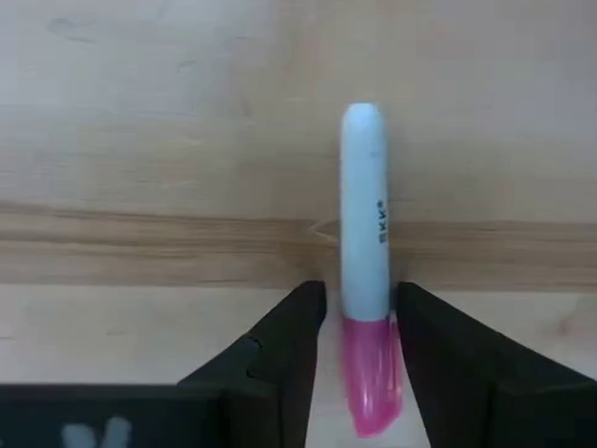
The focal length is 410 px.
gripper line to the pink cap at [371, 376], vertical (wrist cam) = down: 2 cm
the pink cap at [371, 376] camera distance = 11 cm
